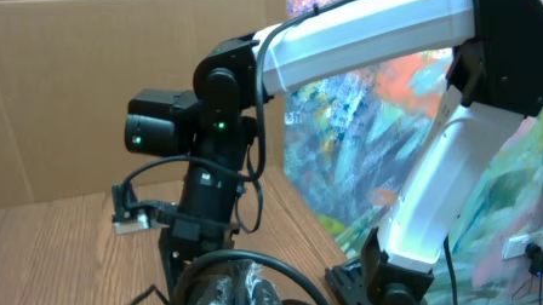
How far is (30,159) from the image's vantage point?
80.3 centimetres

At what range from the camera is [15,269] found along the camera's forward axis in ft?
2.168

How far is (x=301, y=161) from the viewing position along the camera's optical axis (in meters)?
1.042

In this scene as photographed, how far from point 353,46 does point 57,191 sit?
771 mm

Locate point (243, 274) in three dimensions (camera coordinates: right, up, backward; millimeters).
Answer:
(-7, -28, -90)

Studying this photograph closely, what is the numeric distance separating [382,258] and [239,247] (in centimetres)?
34.1

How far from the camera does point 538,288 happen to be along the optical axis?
1638 mm

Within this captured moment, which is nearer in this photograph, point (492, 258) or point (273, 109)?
point (273, 109)

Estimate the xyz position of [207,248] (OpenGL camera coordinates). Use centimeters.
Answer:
(-6.0, -9.0, -36.4)

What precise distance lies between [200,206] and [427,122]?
895 mm

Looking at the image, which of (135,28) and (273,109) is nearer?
(135,28)

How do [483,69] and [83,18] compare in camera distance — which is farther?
[83,18]

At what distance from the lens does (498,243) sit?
147.1cm

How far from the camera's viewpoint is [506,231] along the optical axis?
1451 mm

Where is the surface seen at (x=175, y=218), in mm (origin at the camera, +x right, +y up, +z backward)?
(-90, -62, -363)

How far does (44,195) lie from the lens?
2.781ft

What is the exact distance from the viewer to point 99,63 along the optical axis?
2.520ft

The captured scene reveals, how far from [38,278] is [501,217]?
142.2 cm

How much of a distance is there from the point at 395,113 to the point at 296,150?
0.942 feet

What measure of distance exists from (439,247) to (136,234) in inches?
21.77

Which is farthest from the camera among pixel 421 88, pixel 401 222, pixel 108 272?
pixel 421 88

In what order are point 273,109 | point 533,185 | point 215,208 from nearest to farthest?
point 215,208 → point 273,109 → point 533,185

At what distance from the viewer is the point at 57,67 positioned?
74.3 cm
